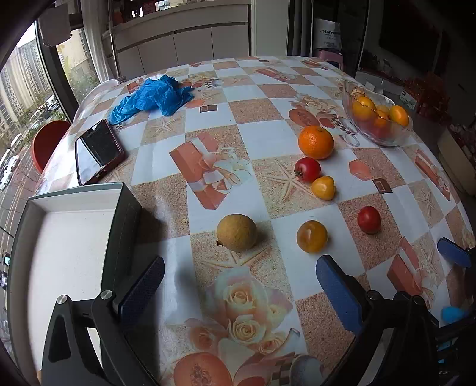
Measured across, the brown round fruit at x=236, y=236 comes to 0.029 m.
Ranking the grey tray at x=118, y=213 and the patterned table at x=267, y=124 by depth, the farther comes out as the patterned table.
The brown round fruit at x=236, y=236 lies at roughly 0.114 m from the camera.
